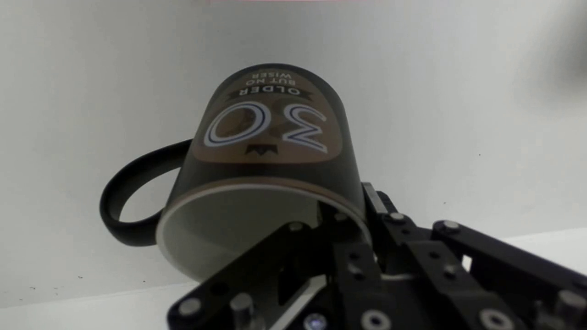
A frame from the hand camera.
Work out which of the dark mug at column 270, row 151 and pixel column 221, row 28 is closer to the camera. Answer in JSON.

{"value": "dark mug at column 270, row 151"}

Work out which of pixel column 398, row 129 and pixel column 502, row 60 is closer to the camera. Answer in JSON.

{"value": "pixel column 502, row 60"}

Work out which of pixel column 44, row 281 and pixel column 129, row 24 is closer to the camera. Answer in JSON.

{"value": "pixel column 129, row 24"}

Could you estimate how far pixel column 584, row 219 is from the camera? (Unit: centimeters) Roughly is fine. Answer in JSON.

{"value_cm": 38}

What is the distance between the camera and pixel column 51, row 243? (Unit: centimeters) Roughly is fine. Answer in JSON.

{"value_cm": 38}

